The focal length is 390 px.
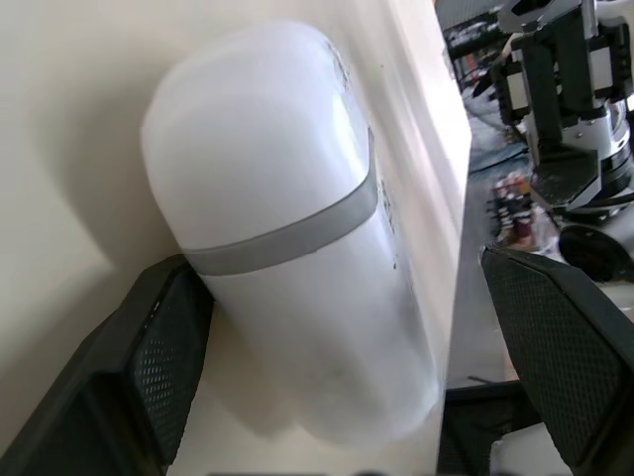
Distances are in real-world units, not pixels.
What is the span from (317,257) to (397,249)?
0.023m

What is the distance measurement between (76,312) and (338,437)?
63mm

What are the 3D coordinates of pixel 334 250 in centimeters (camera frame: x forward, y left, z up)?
(7.2, -0.3, -0.3)

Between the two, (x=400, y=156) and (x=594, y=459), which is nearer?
(x=594, y=459)

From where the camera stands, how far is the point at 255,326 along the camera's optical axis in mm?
78

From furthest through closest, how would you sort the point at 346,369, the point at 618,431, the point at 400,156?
the point at 400,156 → the point at 346,369 → the point at 618,431

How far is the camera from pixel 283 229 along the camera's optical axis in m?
0.067

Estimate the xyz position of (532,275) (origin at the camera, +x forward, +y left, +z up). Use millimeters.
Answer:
(77, -43, -8)

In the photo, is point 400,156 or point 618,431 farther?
point 400,156

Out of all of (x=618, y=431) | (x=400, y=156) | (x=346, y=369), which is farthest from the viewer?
(x=400, y=156)

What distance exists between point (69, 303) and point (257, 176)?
0.142ft

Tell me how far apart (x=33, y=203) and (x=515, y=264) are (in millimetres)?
96

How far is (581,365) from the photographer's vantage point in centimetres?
6.3

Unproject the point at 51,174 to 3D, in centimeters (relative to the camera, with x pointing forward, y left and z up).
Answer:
(7.2, 5.1, 1.1)

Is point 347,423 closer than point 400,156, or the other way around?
point 347,423

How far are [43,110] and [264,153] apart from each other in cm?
4.6

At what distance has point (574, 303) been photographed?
0.216ft

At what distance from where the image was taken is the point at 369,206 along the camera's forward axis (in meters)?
0.075

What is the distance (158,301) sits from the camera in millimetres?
69

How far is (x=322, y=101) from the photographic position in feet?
0.225

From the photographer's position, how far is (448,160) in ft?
1.215

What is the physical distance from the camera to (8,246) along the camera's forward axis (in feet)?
0.213

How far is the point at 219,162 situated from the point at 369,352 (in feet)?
0.162
